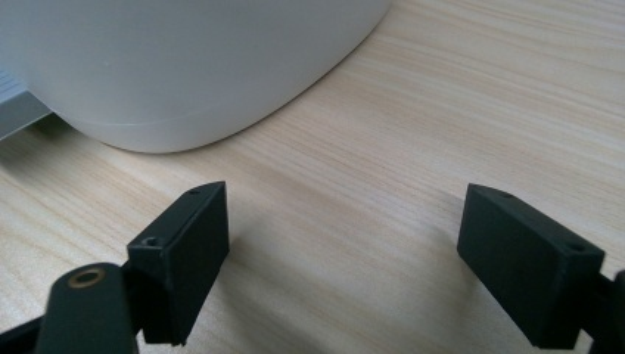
Depth reading at the spot at (195, 143)? Round it. Answer: approximately 4 inches
Now find how far the spot at (425, 317) is from the spot at (361, 49). Round it. Answer: approximately 4 inches
Can you measure the spot at (117, 174) to the spot at (431, 151)? Round it. Answer: approximately 5 inches
the camera and the spot at (361, 49) less than 11 inches apart? Return a boolean. Answer: true
Is the spot at (210, 170) less than 3.2 inches out from the lens? Return a boolean. Answer: false
